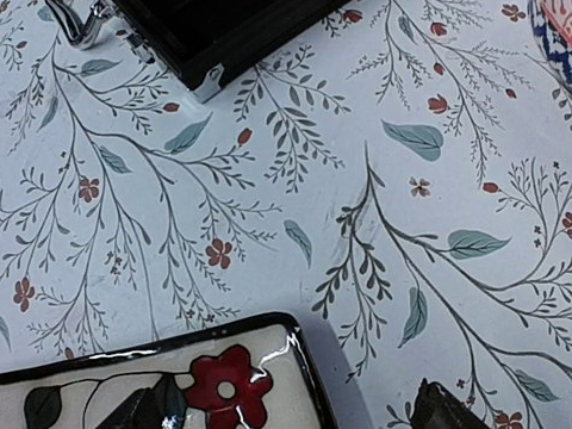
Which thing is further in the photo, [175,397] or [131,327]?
[131,327]

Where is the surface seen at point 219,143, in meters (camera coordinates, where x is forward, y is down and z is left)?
(0.210, -0.037, 0.035)

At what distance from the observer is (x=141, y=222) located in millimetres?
202

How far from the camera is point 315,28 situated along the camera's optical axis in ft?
0.738

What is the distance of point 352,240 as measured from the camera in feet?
0.617

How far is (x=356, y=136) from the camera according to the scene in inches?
7.96

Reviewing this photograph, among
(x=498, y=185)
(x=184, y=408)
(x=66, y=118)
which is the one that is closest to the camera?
(x=184, y=408)

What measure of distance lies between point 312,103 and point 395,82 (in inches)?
1.85

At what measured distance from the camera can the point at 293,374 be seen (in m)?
0.158

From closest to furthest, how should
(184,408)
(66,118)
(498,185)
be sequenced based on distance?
(184,408) → (498,185) → (66,118)

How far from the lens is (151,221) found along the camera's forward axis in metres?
0.202

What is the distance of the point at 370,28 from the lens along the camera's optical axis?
22.1cm

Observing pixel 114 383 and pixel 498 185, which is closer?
pixel 114 383

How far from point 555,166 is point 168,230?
20.8cm

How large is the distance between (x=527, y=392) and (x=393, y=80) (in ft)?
0.576

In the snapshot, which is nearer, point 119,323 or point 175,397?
point 175,397

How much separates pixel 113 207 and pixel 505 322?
0.682 feet

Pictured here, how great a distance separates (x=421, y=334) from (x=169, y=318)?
11.8cm

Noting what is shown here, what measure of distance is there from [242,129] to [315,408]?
141mm

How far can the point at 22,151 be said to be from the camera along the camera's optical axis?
22.7 centimetres

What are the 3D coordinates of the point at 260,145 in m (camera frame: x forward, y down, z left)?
(0.207, -0.035, 0.013)

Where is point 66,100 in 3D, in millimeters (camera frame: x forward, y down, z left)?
(233, -74, 145)

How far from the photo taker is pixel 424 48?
0.699ft
